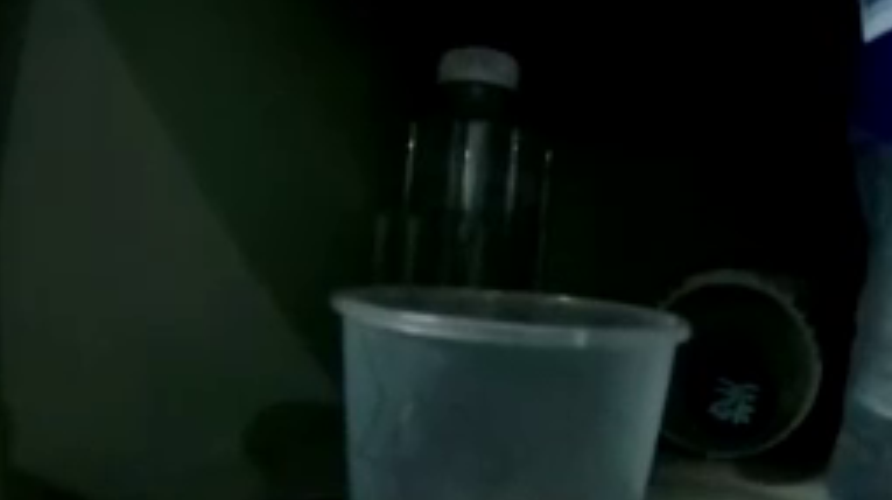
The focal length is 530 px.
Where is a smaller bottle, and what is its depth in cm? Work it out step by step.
Pixel: (470, 155)
Opposite edges: (403, 162), (546, 172)
Span in pixels = sqrt((546 - 403)^2 + (172 - 162)^2) = 143 px
Physical span: about 6.8 cm
Distance = focal length * physical span / span in pixels = 530 * 6.8 / 143 = 25.2 cm
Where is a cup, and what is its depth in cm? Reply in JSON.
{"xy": [494, 480], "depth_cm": 7.1}
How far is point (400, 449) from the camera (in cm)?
7.3
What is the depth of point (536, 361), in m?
0.07
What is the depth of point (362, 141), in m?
0.23
